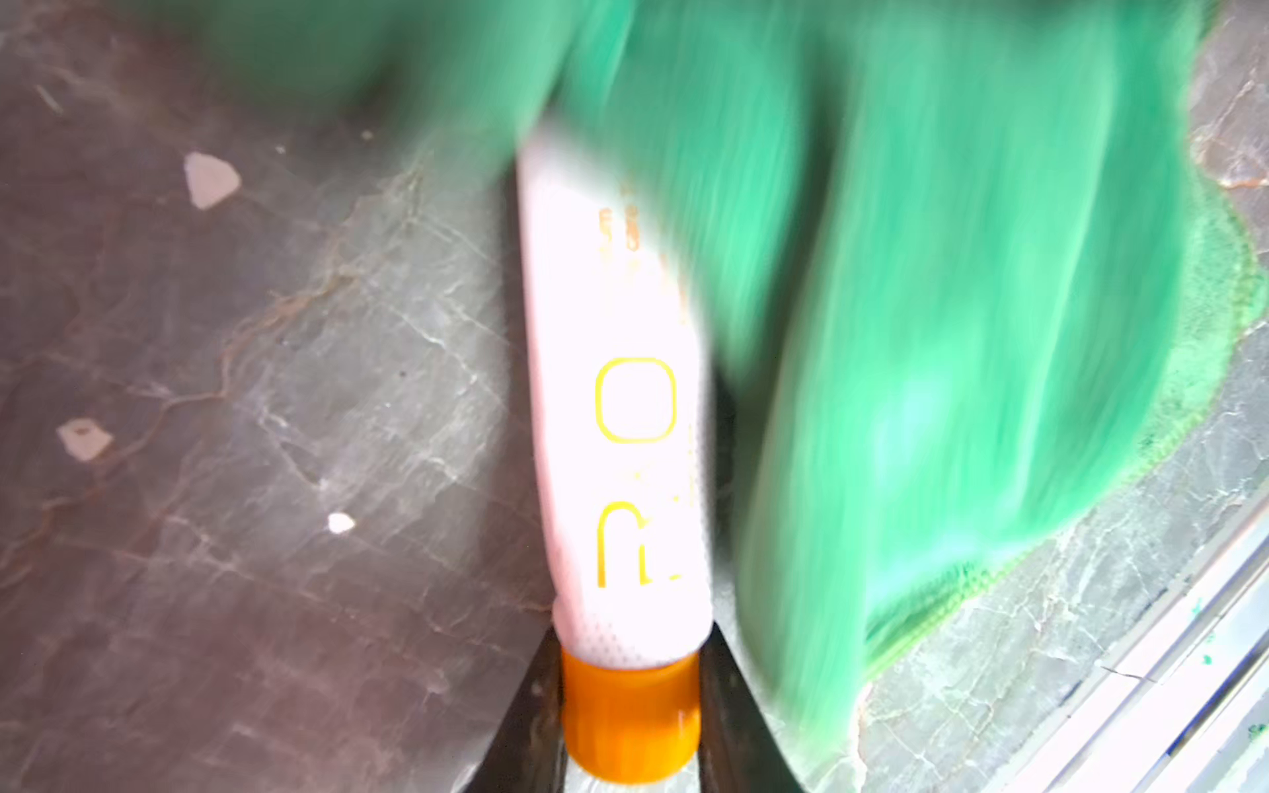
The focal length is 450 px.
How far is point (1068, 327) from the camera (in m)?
0.091
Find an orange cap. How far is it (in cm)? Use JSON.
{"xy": [632, 714], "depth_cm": 7.9}
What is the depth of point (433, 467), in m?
0.092
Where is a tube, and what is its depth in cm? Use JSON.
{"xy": [618, 356], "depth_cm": 7.8}
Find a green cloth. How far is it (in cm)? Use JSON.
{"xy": [975, 273], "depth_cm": 7.9}
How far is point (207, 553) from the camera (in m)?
0.085
